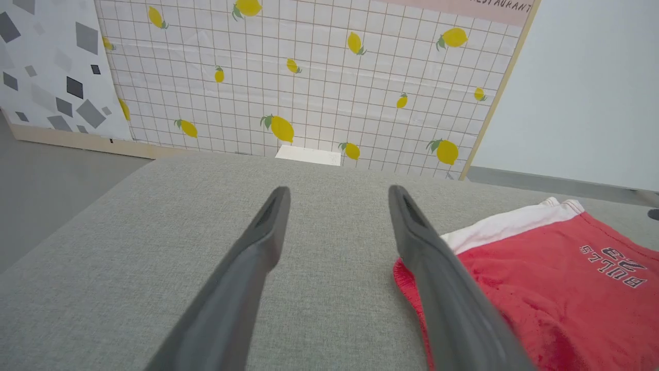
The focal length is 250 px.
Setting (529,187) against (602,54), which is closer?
(602,54)

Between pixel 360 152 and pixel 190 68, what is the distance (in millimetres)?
624

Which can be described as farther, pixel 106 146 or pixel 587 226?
pixel 106 146

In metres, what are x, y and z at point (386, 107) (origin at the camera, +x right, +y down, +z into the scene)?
(0.196, -0.225, 0.826)

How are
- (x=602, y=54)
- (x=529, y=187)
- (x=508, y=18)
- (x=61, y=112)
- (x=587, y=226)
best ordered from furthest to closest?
(x=529, y=187) > (x=61, y=112) > (x=602, y=54) > (x=508, y=18) > (x=587, y=226)

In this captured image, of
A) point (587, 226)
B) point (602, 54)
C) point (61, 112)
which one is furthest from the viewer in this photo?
point (61, 112)

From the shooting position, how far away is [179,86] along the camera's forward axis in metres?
0.833

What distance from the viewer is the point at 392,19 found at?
69.8cm

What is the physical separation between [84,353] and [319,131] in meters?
0.792

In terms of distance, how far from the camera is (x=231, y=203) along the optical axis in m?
0.297

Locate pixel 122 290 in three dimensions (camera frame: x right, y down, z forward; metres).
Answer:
(-0.165, 0.093, 0.197)

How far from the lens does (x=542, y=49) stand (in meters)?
0.843

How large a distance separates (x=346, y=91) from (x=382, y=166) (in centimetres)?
30.4

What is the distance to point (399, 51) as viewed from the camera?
739 millimetres

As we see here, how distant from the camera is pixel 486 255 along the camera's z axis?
23.5 cm

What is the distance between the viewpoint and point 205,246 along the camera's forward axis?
0.240 m

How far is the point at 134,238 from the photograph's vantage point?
0.244 meters

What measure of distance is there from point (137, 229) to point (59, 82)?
3.340ft

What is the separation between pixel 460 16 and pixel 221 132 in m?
0.838

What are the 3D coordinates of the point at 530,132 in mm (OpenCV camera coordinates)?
(826, -178, 1002)

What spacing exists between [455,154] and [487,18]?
41.7 centimetres

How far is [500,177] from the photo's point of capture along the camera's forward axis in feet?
3.673

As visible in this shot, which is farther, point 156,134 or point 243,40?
point 156,134
